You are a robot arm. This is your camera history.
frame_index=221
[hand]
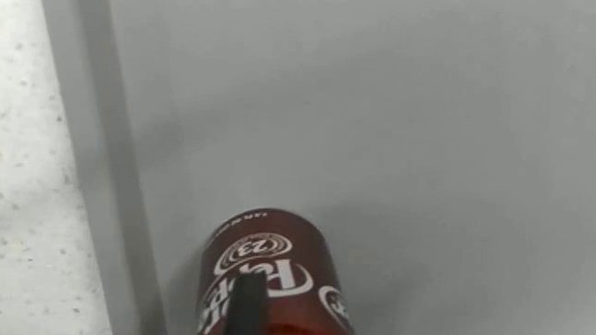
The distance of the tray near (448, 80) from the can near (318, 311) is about 12.0 cm.
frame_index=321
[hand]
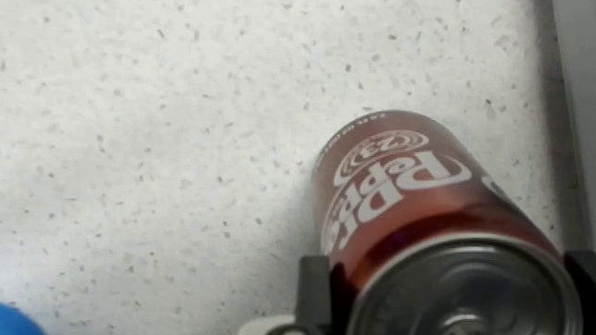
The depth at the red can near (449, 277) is 14.4 cm.
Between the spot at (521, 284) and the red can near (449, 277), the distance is 1.6 cm.
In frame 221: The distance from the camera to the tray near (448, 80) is 28.2 cm.
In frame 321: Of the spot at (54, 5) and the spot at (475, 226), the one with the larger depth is the spot at (54, 5).
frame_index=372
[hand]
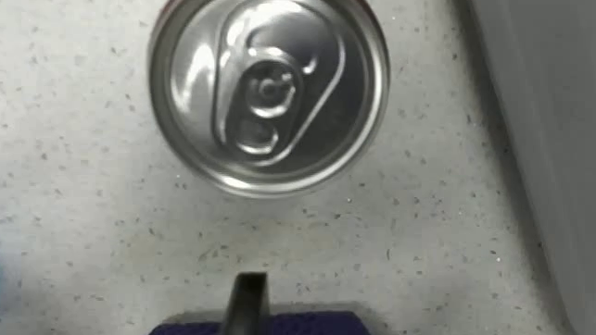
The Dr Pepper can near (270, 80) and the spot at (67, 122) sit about 13.7 cm from each other.
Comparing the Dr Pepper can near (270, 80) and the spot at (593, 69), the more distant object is the spot at (593, 69).
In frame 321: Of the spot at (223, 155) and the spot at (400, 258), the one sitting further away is the spot at (223, 155).
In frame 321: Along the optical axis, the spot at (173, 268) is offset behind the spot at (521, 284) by 11.5 cm.
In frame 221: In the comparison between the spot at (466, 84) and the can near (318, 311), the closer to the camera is the can near (318, 311).
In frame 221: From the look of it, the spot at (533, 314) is 32.4 cm from the camera.
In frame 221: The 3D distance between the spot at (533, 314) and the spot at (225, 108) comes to 18.0 cm.
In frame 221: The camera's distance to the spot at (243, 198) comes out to 29.0 cm.
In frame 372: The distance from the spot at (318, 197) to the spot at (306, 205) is 0.6 cm.
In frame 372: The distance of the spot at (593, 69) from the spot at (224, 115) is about 16.7 cm.
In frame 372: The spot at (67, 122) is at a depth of 26.3 cm.
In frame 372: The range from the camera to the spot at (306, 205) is 27.6 cm.
